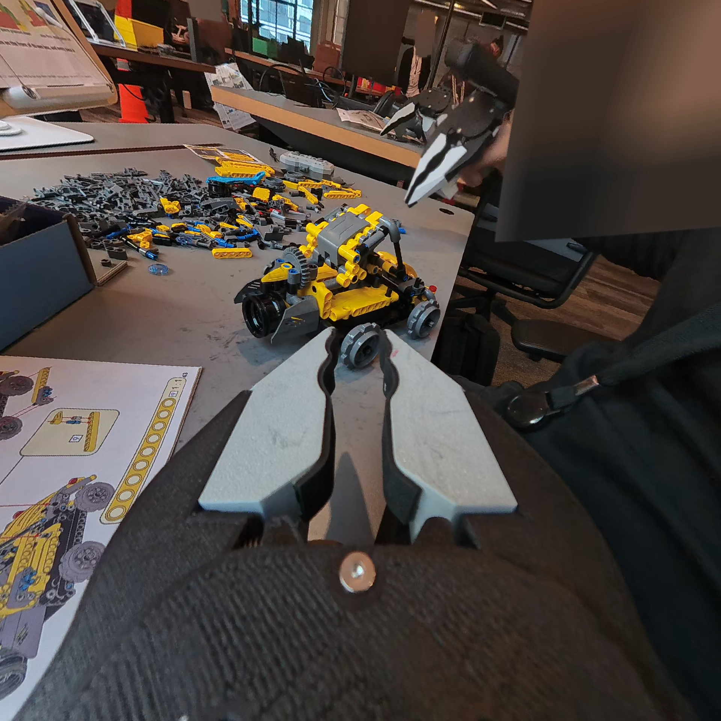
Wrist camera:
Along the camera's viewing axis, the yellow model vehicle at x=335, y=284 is 0.225 m out.
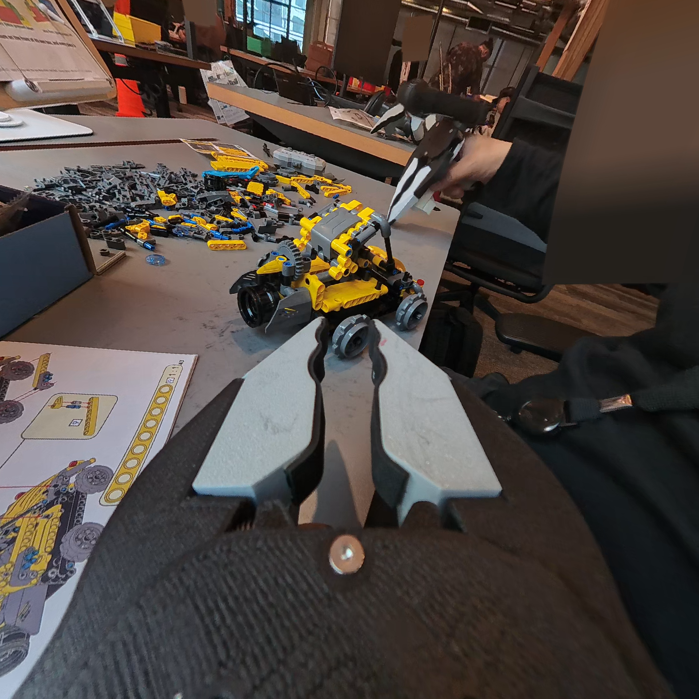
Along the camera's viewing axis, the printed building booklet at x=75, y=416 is 0.158 m out.
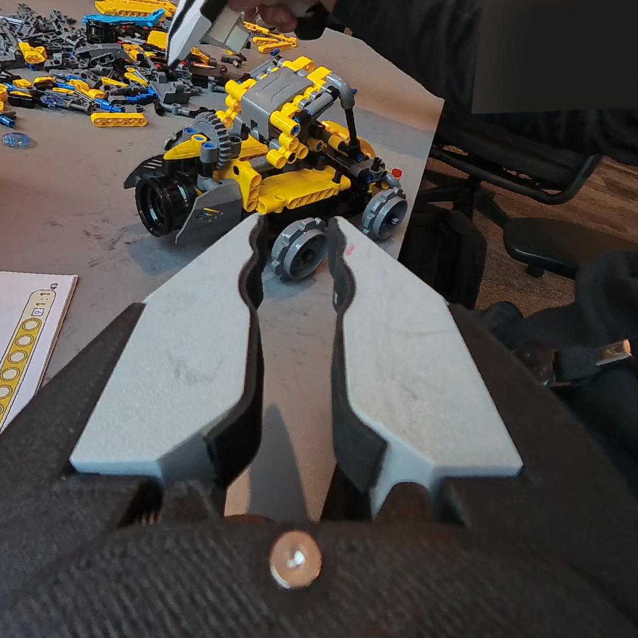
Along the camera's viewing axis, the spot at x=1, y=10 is 0.400 m out.
